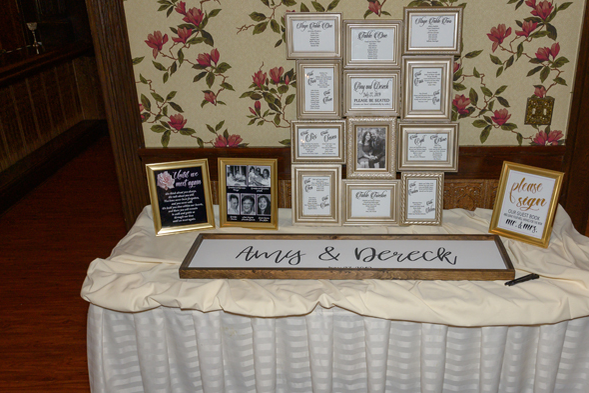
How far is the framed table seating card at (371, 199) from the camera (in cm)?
178.5
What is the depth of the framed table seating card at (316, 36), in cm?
162.3
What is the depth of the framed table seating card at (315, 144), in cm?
171.8
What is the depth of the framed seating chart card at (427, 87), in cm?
166.5
